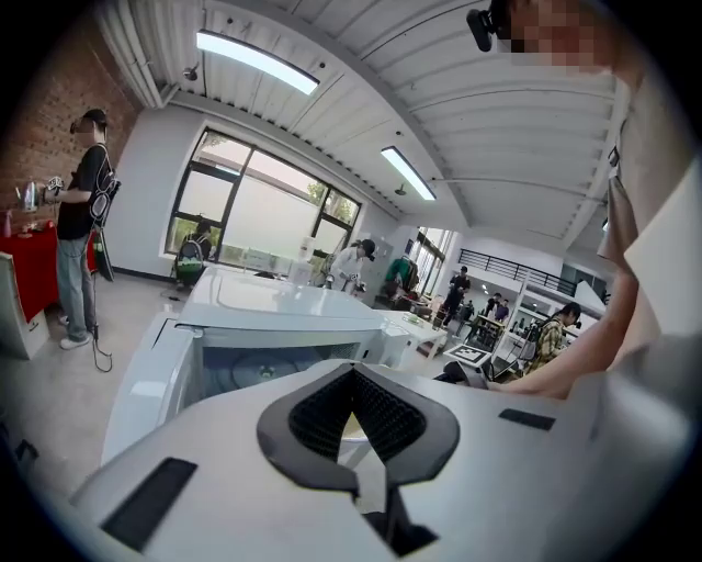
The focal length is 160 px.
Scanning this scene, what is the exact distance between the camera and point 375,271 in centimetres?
402.6

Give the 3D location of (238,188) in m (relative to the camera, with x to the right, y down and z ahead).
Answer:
(-1.959, -1.713, 2.378)

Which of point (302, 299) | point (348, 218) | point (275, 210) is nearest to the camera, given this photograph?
point (302, 299)

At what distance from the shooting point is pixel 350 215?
393.1 centimetres

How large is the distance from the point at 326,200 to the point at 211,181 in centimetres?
228.6

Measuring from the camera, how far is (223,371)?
12.05 inches

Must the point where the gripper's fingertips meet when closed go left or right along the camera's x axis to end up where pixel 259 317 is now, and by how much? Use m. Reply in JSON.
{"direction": "left", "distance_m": 0.140}

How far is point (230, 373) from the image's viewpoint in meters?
0.314

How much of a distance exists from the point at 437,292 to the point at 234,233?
5.414 meters

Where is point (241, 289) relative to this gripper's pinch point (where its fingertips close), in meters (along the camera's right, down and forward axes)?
(-0.221, -0.045, 0.186)

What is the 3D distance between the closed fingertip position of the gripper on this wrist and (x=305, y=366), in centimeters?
40.6

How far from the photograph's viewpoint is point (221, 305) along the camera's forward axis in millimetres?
208

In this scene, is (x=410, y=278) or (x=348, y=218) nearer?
(x=348, y=218)

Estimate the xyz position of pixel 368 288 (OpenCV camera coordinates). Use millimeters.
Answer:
(454, 80, 4040)

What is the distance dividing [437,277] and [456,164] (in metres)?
3.698

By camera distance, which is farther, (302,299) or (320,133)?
(320,133)

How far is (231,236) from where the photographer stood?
8.510 feet

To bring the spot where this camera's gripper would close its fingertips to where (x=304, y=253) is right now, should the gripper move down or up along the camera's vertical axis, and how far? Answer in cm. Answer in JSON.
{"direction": "up", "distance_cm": 62.0}

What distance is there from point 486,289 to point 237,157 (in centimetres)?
690.5

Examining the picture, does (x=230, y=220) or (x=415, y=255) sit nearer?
(x=230, y=220)

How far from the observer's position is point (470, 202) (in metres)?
2.458

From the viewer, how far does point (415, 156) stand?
1.972m

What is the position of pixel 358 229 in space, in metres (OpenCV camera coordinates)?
(0.211, -1.335, 3.911)

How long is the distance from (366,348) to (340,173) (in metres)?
3.558

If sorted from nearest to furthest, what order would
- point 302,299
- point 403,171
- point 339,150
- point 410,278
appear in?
point 302,299 → point 403,171 → point 339,150 → point 410,278

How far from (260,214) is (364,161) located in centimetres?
214.5

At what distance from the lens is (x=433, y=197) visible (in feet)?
7.417
